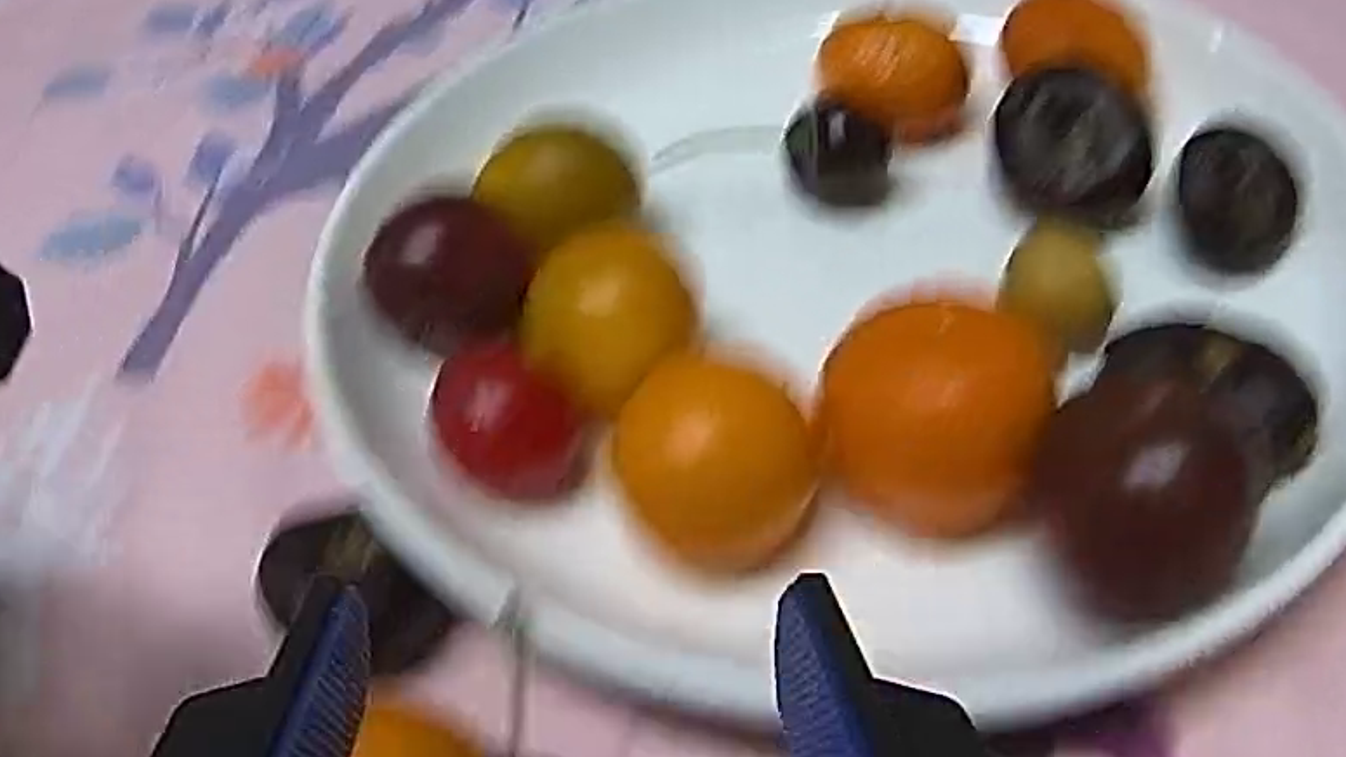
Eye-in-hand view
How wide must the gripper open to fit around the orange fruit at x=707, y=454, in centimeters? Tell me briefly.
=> The real width of the orange fruit at x=707, y=454 is roughly 3.8 centimeters.
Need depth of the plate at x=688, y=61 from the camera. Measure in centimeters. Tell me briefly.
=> In camera coordinates, the plate at x=688, y=61 has a depth of 31.9 centimeters.
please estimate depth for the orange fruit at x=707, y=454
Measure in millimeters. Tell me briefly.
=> From where the picture was taken, the orange fruit at x=707, y=454 is about 178 millimeters away.
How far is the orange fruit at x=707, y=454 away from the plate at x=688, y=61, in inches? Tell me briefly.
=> From the orange fruit at x=707, y=454 to the plate at x=688, y=61 it is 6.9 inches.
